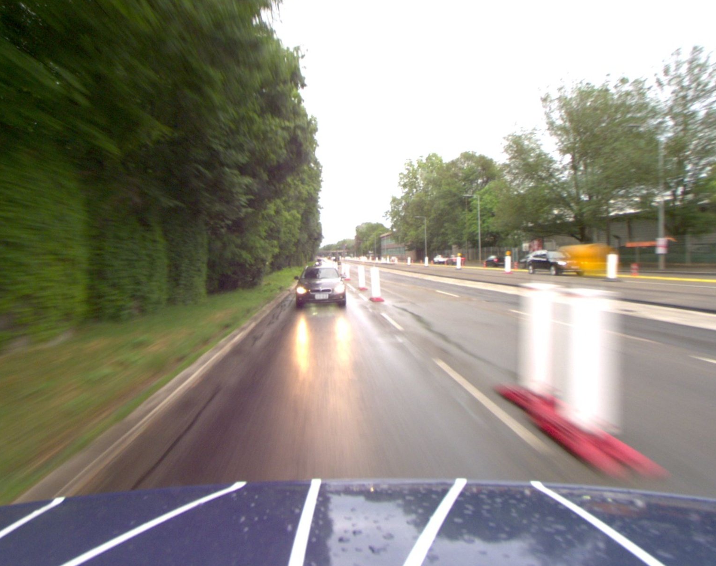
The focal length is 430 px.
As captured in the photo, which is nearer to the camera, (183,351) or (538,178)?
(183,351)

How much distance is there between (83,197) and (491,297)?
15.3 meters

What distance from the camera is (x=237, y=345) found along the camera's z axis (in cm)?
852

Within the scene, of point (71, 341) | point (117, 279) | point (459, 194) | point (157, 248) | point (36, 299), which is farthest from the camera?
point (459, 194)

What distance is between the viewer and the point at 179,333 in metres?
8.55

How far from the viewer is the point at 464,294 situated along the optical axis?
2037cm

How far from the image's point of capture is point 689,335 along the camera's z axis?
9.67 meters

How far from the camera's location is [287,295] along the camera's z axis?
67.6 feet

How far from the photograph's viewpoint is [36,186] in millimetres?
7194

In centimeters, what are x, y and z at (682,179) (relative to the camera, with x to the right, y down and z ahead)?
(2526, -825, 3623)

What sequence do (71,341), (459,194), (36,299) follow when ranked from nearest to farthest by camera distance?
(36,299) → (71,341) → (459,194)

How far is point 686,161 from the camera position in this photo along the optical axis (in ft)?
117

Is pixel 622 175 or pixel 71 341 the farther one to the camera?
pixel 622 175

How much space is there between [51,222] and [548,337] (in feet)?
27.7

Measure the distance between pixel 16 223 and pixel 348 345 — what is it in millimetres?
6513

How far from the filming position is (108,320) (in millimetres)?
10969

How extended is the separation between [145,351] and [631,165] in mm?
34654

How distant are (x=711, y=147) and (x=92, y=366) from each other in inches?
1513

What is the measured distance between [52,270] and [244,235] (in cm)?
1457

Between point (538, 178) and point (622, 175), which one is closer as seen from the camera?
point (622, 175)

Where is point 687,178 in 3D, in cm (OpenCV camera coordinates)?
(2173, -701, 3069)

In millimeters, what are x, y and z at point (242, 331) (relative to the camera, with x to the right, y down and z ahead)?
(-2754, 1124, 9826)

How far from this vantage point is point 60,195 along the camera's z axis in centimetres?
800
